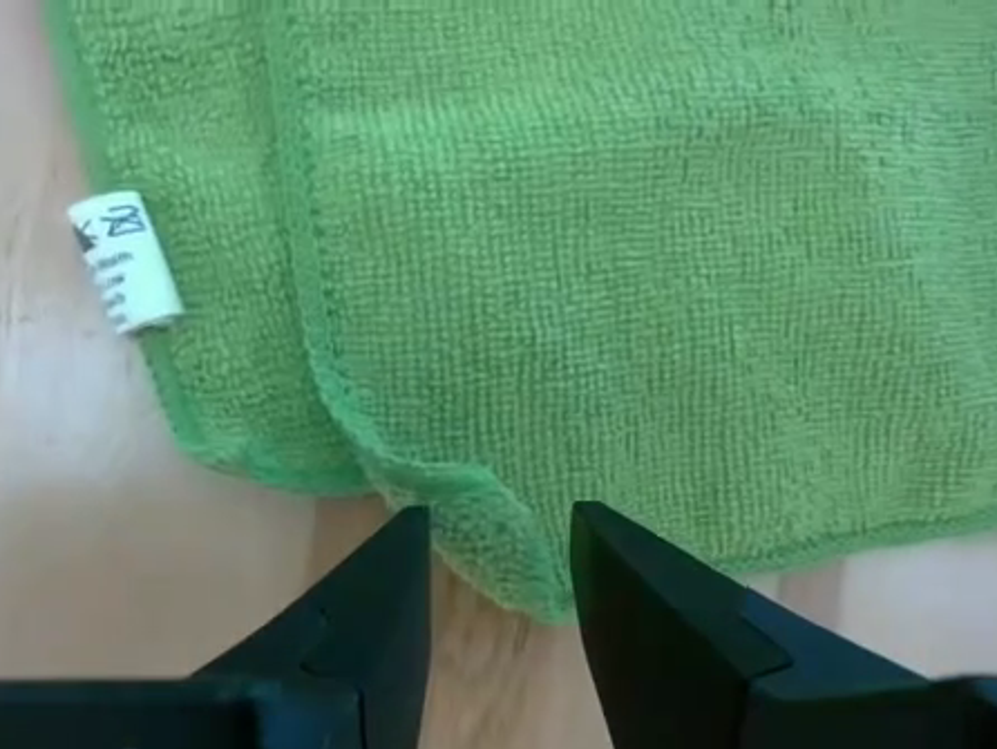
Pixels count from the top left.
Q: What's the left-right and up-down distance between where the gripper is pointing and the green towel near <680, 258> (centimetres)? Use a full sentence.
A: For the TCP to aim directly at the green towel near <680, 258>, the required in-plane correction is 3.4 centimeters to the right and 3.7 centimeters up.
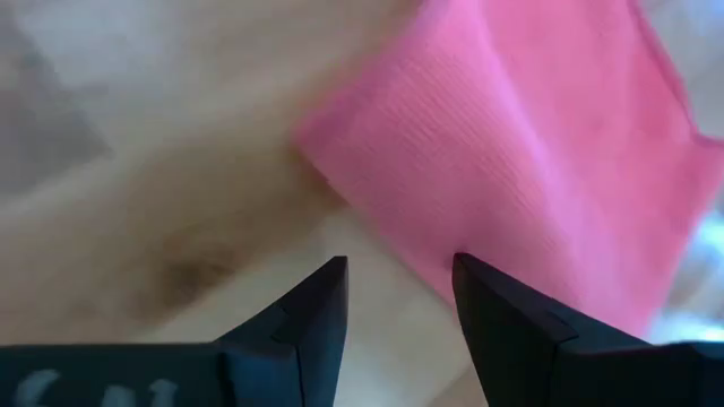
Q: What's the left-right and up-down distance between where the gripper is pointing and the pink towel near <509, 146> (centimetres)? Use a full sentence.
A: For the TCP to aim directly at the pink towel, the required in-plane correction is 3.9 centimeters to the right and 3.2 centimeters up.
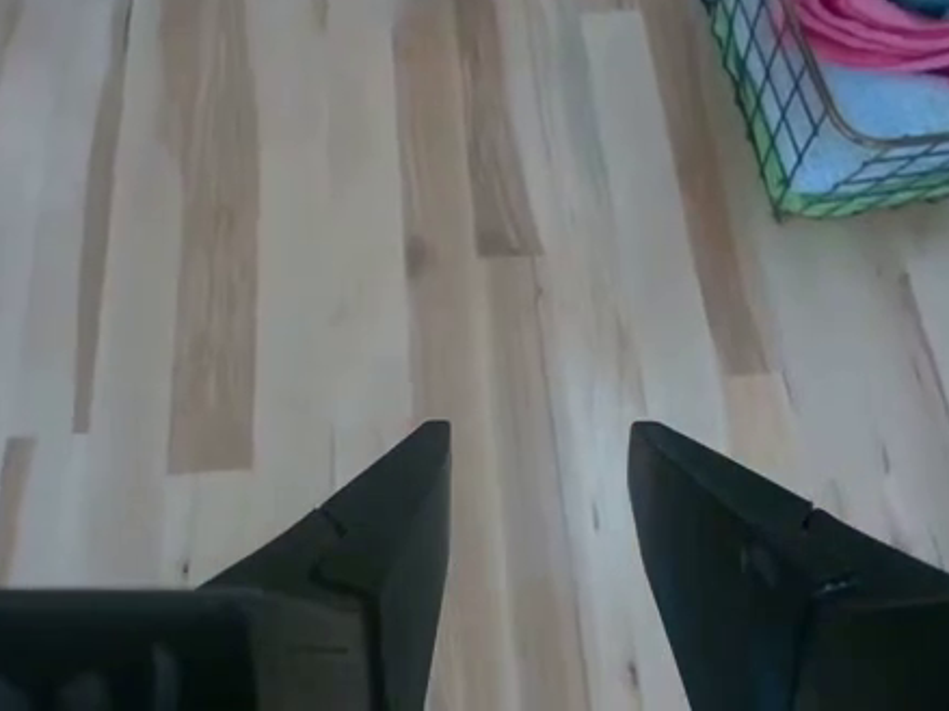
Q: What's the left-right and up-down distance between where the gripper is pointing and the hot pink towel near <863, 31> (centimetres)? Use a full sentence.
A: For the TCP to aim directly at the hot pink towel, the required in-plane correction is 18.9 centimeters to the right and 7.2 centimeters up.
